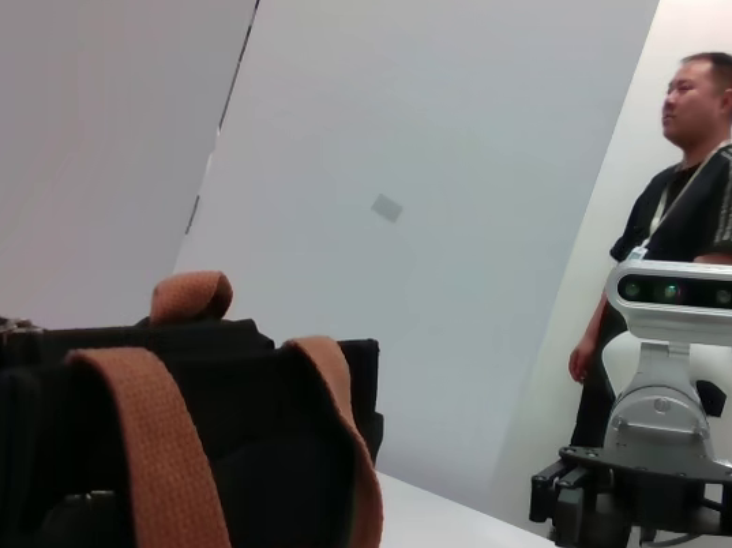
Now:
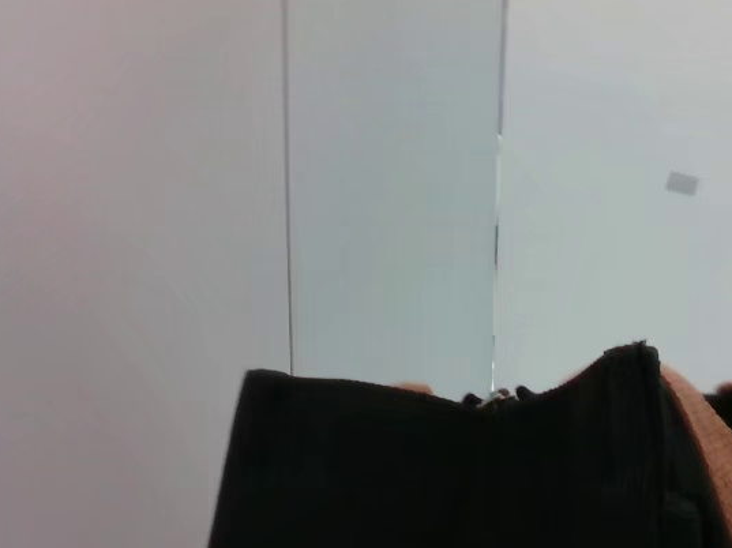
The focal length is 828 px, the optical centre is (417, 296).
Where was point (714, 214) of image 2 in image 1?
[408, 246]
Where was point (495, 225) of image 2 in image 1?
[196, 196]
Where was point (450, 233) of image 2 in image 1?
[140, 182]
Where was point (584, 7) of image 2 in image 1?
[340, 11]
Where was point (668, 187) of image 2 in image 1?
[374, 209]
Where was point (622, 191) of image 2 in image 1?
[331, 199]
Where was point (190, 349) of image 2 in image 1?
out of view
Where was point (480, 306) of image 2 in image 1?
[156, 274]
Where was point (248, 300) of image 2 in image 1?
out of view
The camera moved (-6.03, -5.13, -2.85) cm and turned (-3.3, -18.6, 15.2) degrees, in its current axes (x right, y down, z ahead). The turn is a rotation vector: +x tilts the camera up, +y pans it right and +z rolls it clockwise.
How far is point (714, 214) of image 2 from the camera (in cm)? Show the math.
Same point in image 1: (408, 246)
Lens distortion: small
Corrected for the turn = (408, 246) rotated by (3.3, 18.6, -15.2) degrees = (663, 162)
Parallax in y = 162 - 214 = -52 px
Pixels from centre = 162 - 296 = -134 px
Depth = (focal length · move down - pixels from centre · move ahead) / parallax = (828 · (-5.13) - (-134) · (-2.85)) / (-52) = (-4247.64 - 381.9) / (-52) = -4629.54 / (-52) = 89.0 cm
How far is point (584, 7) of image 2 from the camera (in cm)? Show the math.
Same point in image 1: (340, 11)
Lens distortion: small
Corrected for the turn = (340, 11) rotated by (3.3, 18.6, -15.2) degrees = (528, -51)
Parallax in y = -51 - 7 = -58 px
Pixels from centre = -51 - 296 = -347 px
Depth = (focal length · move down - pixels from centre · move ahead) / parallax = (828 · (-5.13) - (-347) · (-2.85)) / (-58) = (-4247.64 - 988.95) / (-58) = -5236.59 / (-58) = 90.3 cm
